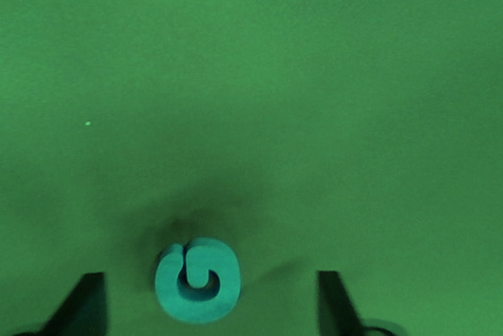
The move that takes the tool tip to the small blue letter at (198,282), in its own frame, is 0.5 centimeters to the left, 0.2 centimeters up and 0.1 centimeters back.
